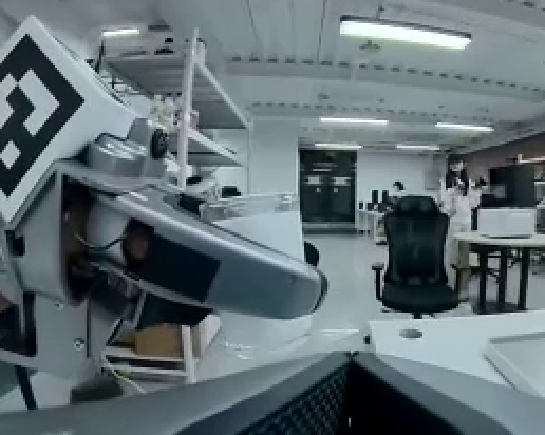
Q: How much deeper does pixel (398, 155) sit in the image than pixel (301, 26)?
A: about 1.66 m
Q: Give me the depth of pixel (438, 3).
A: about 1.75 m
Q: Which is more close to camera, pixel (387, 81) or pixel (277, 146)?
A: pixel (387, 81)
